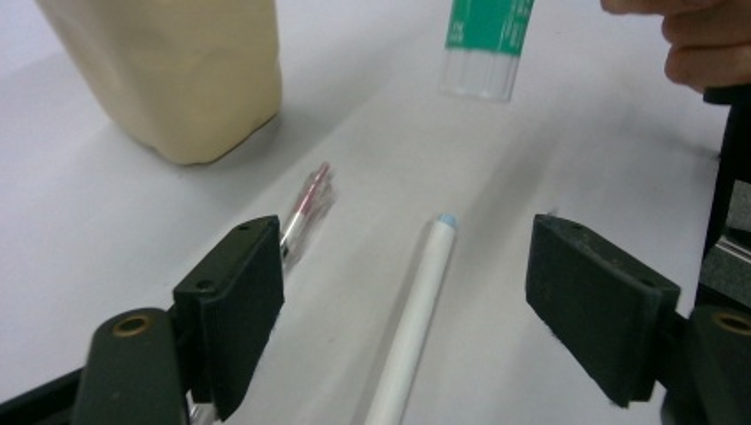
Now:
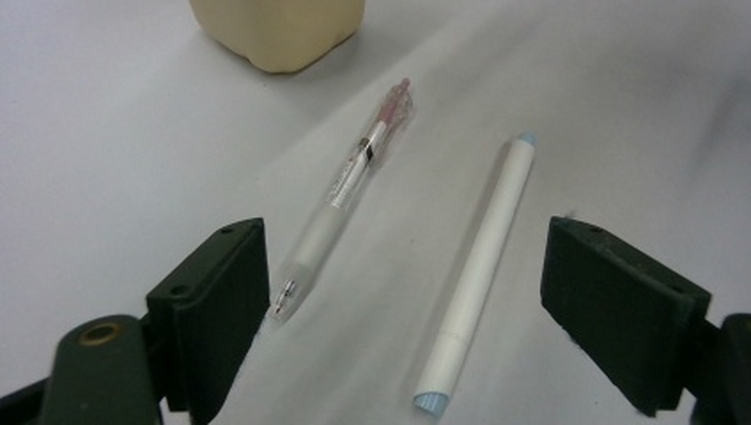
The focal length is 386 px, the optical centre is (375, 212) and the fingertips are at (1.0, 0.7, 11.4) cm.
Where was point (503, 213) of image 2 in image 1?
[427, 296]
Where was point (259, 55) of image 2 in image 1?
[170, 149]
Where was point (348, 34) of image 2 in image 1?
[267, 118]
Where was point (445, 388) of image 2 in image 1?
out of view
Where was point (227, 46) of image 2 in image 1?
[138, 140]
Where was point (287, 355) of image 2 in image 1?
out of view
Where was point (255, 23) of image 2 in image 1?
[160, 123]
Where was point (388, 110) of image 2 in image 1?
[306, 199]
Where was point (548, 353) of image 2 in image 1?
out of view
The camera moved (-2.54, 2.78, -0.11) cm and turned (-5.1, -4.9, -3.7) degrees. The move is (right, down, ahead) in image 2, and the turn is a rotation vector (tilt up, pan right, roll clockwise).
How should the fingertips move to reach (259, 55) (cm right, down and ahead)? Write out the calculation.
Same point in image 1: (170, 149)
Lens distortion: small
With the camera's turn undone = (170, 149) rotated by (5.1, 4.9, 3.7) degrees = (212, 105)
Disparity in y = 105 − 55 = 50 px
Pixels from centre = 105 − 212 = -107 px
Depth = (focal length × move down − pixels from centre × move ahead) ÷ disparity = (386 × 2.78 − (-107) × (-0.11)) ÷ 50 = (1073.08 − 11.77) ÷ 50 = 1061.31 ÷ 50 = 21.2 cm
Right of the camera = (x − centre x) × depth ÷ focal length = (259 − 375) × 21.2 ÷ 386 = -6.4 cm
Down from the camera = (y − centre y) × depth ÷ focal length = (55 − 212) × 21.2 ÷ 386 = -8.6 cm
From the fingertips = (right, down, depth) − fingertips = (-6.4, -8.6, 21.2) − (1.0, 0.7, 11.4) = (-7.4, -9.3, 9.8) cm
Is that point where the fingertips would close? no
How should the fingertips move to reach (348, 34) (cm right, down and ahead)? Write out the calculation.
Same point in image 1: (267, 118)
Lens distortion: small
With the camera's turn undone = (267, 118) rotated by (5.1, 4.9, 3.7) degrees = (307, 77)
Disparity in y = 77 − 34 = 43 px
Pixels from centre = 77 − 212 = -135 px
Depth = (focal length × move down − pixels from centre × move ahead) ÷ disparity = (386 × 2.78 − (-135) × (-0.11)) ÷ 43 = (1073.08 − 14.85) ÷ 43 = 1058.23 ÷ 43 = 24.6 cm
Right of the camera = (x − centre x) × depth ÷ focal length = (348 − 375) × 24.6 ÷ 386 = -1.7 cm
Down from the camera = (y − centre y) × depth ÷ focal length = (34 − 212) × 24.6 ÷ 386 = -11.3 cm
From the fingertips = (right, down, depth) − fingertips = (-1.7, -11.3, 24.6) − (1.0, 0.7, 11.4) = (-2.7, -12.0, 13.2) cm
Is that point where the fingertips would close? no
